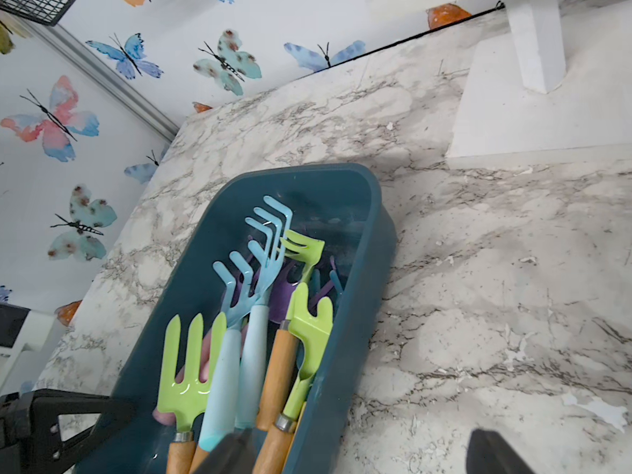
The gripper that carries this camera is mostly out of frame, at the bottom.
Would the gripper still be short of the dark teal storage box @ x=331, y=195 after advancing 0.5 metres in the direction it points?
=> no
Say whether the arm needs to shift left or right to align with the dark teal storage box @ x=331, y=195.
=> left
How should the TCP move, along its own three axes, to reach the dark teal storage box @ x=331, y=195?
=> 0.021 metres left, 0.030 metres down and 0.290 metres forward
